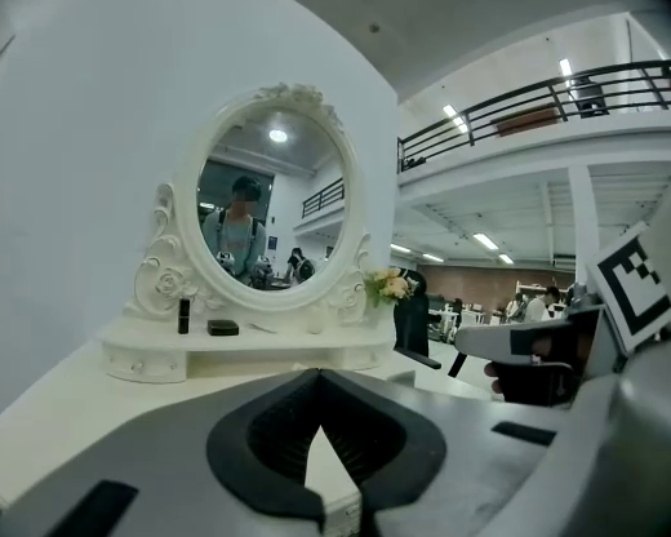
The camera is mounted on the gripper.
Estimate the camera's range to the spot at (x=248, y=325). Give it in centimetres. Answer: 45.7 cm
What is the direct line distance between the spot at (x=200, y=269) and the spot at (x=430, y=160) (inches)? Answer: 145.0 in
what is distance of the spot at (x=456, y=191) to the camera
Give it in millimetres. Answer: 2559 mm
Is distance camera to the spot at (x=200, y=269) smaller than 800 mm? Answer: yes
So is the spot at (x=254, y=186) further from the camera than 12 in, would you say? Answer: yes
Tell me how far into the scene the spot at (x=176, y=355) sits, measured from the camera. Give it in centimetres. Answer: 28.0 cm
